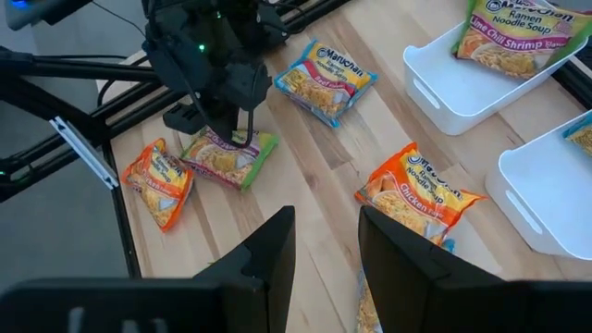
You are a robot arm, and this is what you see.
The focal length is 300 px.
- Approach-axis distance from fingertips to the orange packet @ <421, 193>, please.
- about 26.5 centimeters
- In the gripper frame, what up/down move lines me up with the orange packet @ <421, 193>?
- down by 11.4 centimeters
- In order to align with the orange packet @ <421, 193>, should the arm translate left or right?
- right
